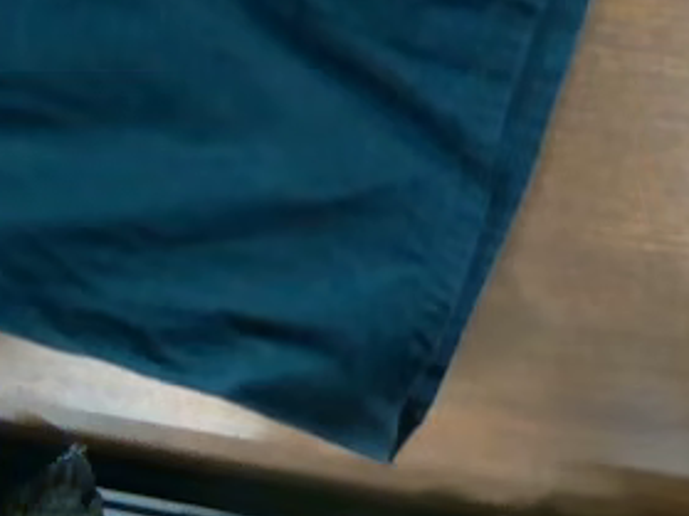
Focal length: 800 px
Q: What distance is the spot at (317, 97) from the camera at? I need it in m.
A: 0.25 metres
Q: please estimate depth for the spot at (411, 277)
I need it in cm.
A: 28 centimetres
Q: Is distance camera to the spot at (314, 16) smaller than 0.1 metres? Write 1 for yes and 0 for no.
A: 0
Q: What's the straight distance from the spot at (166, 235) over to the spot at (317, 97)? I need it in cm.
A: 9 centimetres
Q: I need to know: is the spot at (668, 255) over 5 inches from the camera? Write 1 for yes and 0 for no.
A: 1
